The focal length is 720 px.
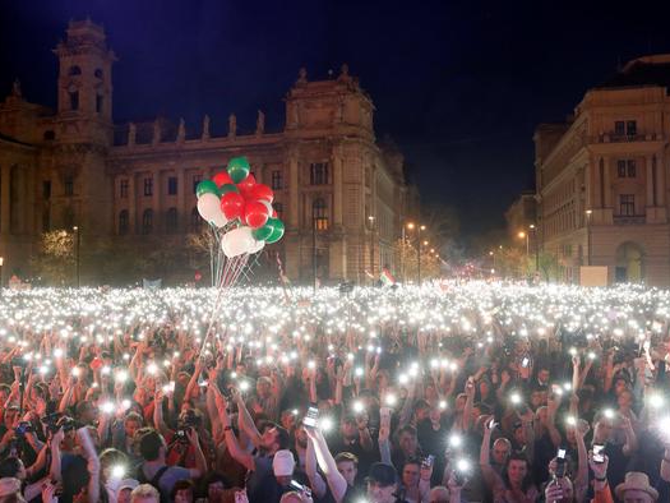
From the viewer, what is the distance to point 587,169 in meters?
63.6

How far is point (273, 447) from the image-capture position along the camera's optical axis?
7091 mm

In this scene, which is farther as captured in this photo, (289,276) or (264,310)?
(289,276)

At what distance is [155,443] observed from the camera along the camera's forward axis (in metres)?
6.99

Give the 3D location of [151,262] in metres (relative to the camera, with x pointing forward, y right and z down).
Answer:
(77.22, -19.41, 1.15)

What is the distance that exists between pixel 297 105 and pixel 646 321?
192 ft

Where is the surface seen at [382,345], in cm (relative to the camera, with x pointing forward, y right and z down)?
(1669, 109, 216)

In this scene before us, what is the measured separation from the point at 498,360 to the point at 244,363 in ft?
15.6

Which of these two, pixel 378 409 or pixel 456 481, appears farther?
pixel 378 409

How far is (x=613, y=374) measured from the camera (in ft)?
37.5

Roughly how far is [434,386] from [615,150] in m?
57.7

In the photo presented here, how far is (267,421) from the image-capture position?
27.7ft

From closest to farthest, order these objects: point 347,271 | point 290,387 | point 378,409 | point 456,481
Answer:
point 456,481 < point 378,409 < point 290,387 < point 347,271

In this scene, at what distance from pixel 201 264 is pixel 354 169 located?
64.0 feet

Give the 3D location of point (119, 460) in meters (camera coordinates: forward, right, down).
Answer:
(6.58, -1.94, 1.88)

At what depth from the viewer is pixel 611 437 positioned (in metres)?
7.82

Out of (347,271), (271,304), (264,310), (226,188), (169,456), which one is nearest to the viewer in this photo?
(169,456)

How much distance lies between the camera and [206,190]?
15.2 metres

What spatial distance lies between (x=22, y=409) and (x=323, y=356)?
19.7 ft

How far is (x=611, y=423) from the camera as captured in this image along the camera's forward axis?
7.84m

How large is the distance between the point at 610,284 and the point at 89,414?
52.9 metres

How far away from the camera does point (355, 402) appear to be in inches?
369

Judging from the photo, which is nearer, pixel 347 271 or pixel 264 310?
pixel 264 310
